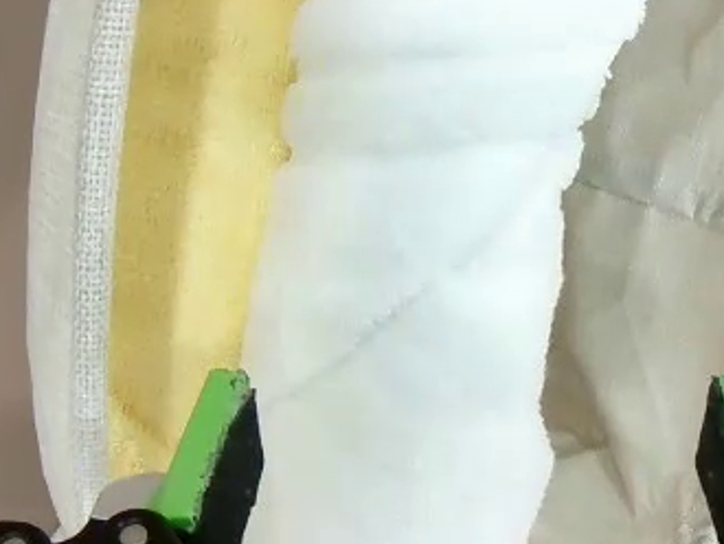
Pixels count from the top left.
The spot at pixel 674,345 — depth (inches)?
Its depth is about 11 in.
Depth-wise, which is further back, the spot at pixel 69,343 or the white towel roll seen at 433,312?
The white towel roll seen at 433,312.
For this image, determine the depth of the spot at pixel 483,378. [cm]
It's 18 cm away.
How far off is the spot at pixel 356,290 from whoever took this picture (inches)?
Around 7 in.
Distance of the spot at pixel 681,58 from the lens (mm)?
Approximately 279 mm.
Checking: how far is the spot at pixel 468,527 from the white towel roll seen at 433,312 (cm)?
It comes to 6 cm.
